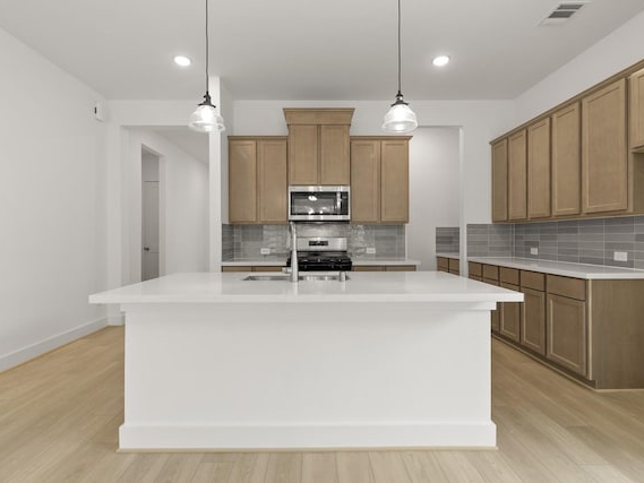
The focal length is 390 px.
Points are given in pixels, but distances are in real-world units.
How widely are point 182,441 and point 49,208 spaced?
3137 mm

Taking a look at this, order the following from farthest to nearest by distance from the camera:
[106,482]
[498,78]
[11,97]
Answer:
1. [498,78]
2. [11,97]
3. [106,482]

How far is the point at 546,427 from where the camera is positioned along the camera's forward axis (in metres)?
2.46

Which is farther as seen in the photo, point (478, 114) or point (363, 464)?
point (478, 114)

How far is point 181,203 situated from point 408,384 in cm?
670

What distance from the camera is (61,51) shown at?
3913 millimetres

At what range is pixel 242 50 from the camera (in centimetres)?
383

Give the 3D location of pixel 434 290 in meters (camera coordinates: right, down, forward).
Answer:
(0.59, 0.26, 2.08)

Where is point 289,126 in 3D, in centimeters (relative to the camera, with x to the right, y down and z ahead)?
(-40, -141, 481)

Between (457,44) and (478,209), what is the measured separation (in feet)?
7.36

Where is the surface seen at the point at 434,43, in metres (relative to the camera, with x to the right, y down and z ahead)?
(1.05, -1.86, 3.70)

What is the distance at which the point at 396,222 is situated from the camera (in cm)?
506

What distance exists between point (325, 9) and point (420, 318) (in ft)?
8.29

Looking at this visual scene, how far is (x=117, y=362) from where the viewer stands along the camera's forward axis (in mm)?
3738

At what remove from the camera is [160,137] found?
22.2 feet

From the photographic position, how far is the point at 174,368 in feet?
7.34

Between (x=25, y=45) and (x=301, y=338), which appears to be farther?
(x=25, y=45)

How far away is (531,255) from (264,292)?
4017 mm

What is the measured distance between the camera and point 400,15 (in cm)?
321

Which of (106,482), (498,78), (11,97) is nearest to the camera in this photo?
(106,482)

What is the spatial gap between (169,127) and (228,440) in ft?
14.1

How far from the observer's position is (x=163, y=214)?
7.17 meters

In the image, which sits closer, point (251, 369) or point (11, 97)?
point (251, 369)
